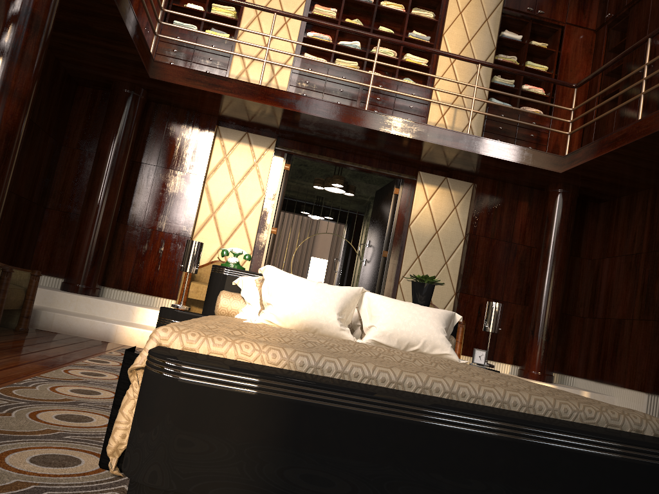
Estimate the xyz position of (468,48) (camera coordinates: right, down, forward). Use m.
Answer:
(1.49, -2.13, 6.11)

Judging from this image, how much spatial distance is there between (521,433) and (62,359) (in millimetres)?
2524

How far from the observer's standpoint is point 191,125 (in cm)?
556

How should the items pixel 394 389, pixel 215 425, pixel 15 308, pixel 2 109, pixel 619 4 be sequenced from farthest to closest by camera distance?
1. pixel 619 4
2. pixel 15 308
3. pixel 2 109
4. pixel 394 389
5. pixel 215 425

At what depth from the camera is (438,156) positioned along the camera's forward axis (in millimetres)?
5509

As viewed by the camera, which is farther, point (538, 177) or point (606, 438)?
point (538, 177)

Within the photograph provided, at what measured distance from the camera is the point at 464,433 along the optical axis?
1.27 metres

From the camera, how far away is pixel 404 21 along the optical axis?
6.27 m

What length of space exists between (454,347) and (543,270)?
2648 mm

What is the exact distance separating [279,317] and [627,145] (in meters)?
3.25

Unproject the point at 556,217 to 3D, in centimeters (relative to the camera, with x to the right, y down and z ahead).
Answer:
(222, -29, 556)

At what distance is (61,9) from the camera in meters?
3.94

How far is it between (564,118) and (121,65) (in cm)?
455

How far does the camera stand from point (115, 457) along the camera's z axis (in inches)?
54.7

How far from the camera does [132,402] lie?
1.42 meters

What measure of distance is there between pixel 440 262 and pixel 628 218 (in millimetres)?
1819

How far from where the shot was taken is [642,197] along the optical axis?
5.32 meters

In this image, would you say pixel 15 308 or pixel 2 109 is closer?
pixel 2 109

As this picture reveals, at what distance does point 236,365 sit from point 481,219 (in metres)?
4.88

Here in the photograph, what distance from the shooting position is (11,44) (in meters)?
2.90

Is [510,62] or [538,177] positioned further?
[510,62]

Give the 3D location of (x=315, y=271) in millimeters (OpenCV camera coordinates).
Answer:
(-184, 329, 7589)

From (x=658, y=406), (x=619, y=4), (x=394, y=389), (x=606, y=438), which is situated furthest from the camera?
(x=619, y=4)
